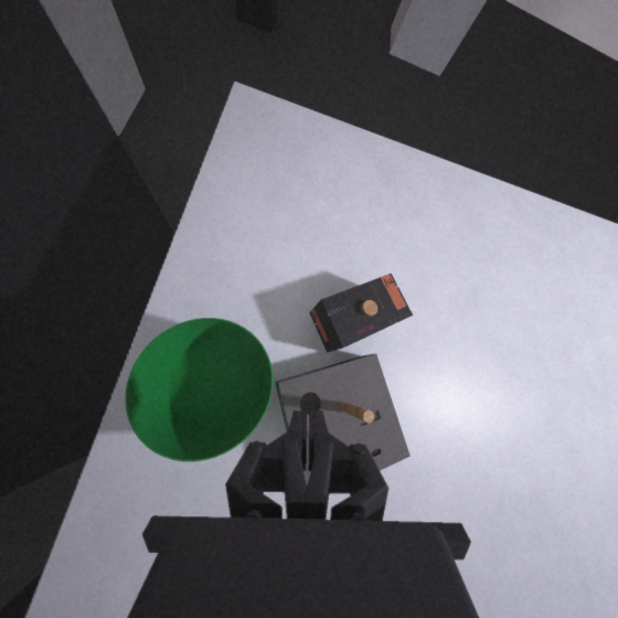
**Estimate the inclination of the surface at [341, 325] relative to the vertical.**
90 deg.

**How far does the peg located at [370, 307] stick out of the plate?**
0.006 meters.

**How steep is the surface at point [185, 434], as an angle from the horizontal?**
81 deg.

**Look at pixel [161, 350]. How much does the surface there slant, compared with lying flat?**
84 deg.

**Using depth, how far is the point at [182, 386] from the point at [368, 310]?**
0.208 meters.

